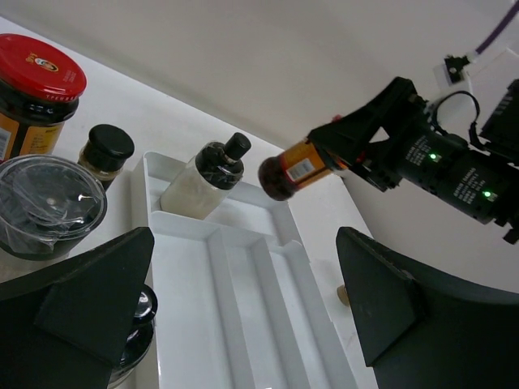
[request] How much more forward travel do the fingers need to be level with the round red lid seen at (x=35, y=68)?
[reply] The approach-axis offset between the TCP and the round red lid seen at (x=35, y=68) is 14.4 centimetres.
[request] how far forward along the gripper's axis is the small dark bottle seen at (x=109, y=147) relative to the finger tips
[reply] The forward offset of the small dark bottle seen at (x=109, y=147) from the gripper's fingertips along the gripper's axis is 13.0 centimetres.
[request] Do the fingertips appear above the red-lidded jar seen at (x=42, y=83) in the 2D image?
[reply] No.
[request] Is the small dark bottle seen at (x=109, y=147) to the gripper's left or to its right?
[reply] With respect to the fingers, the small dark bottle seen at (x=109, y=147) is located on the left.
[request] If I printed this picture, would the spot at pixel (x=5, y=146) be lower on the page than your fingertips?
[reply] No.
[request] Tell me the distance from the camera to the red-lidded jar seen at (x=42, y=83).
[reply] The picture puts the red-lidded jar seen at (x=42, y=83) at a depth of 23.3 centimetres.
